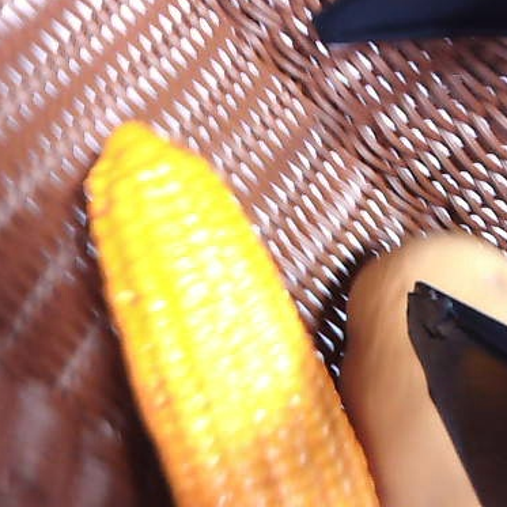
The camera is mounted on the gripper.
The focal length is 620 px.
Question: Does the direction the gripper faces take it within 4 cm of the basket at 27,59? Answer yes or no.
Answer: no

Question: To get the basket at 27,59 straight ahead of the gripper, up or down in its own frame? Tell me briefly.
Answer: Go up.

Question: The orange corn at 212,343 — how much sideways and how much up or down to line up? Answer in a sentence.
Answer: Before approaching the orange corn at 212,343, the arm must first move 0.3 cm right and 1.9 cm down.

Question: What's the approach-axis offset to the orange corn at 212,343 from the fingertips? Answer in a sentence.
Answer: The forward distance from the fingertips along the gripper's axis to the orange corn at 212,343 is 1.4 cm.

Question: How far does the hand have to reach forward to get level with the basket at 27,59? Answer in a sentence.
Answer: Projected onto the approach axis, the distance from the fingertips to the basket at 27,59 comes to 8.3 cm.

